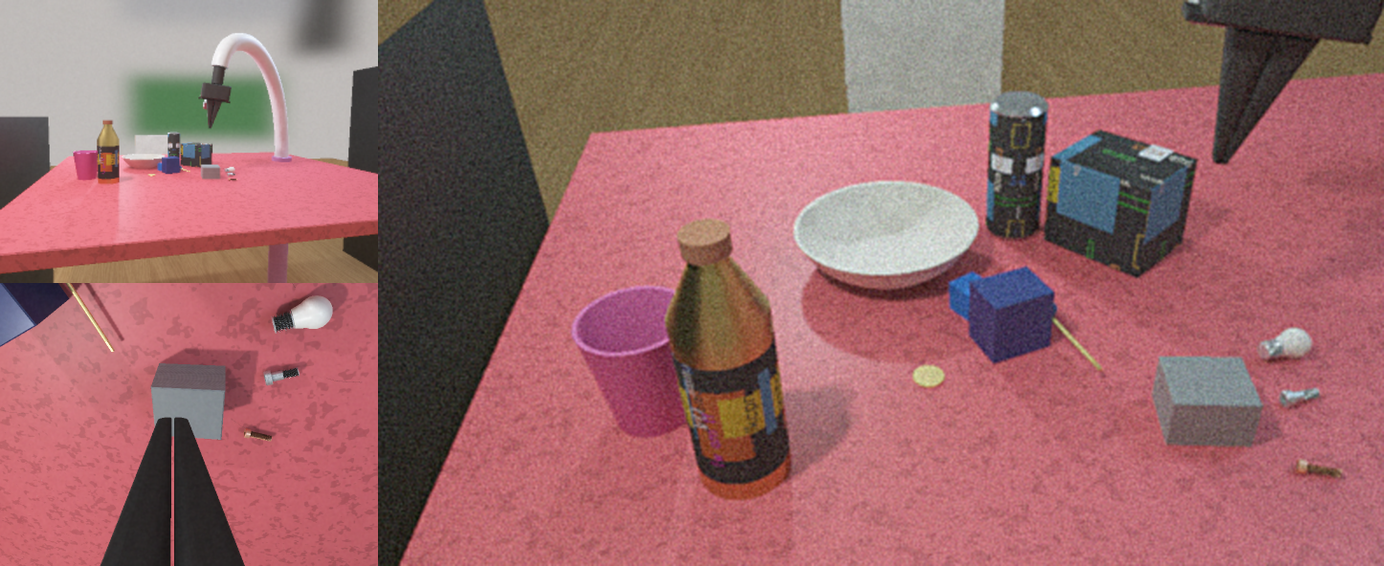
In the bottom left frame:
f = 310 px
Does the camera see the bolt at (279, 375) at a greater distance than the block at (5, 301)? True or false?
true
I'm wondering how far the block at (5, 301) is from the surface at (300, 453).
about 28.8 cm
need distance the bulb at (305, 315) to the bolt at (279, 375)
about 5.7 cm
What distance is the bulb at (305, 315) from the camera at?
about 21.1 cm
How far off is the surface at (273, 478) from the surface at (63, 300)?
about 27.3 cm
Compute the depth of the surface at (335, 319) in camera coordinates.
about 23.1 cm
Which one is less deep in the scene, the surface at (274, 428) or the surface at (172, 410)?
the surface at (172, 410)
What distance is there between the surface at (335, 319) and the surface at (172, 410)?
about 14.1 cm
